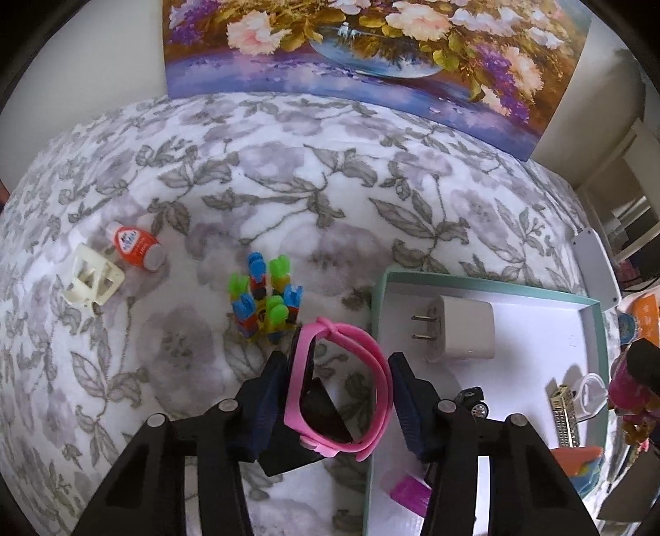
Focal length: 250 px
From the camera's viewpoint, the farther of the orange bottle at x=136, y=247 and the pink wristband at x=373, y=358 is the orange bottle.
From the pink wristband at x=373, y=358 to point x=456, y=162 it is 247 mm.
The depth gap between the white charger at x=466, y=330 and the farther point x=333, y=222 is 41 mm.
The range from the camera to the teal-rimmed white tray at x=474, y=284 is 156 mm.
